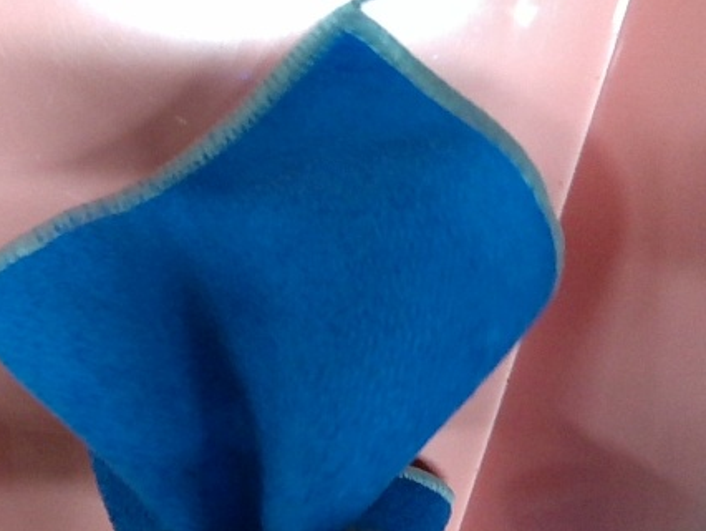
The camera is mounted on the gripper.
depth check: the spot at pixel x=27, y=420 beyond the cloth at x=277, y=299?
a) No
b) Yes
b
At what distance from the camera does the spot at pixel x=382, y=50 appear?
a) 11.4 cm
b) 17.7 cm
b
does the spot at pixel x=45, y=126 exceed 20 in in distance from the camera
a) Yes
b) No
b
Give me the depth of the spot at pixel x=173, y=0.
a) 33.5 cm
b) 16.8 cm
b
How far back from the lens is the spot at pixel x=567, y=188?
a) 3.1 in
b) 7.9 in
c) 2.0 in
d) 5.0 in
b
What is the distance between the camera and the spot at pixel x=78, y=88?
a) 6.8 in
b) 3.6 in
a
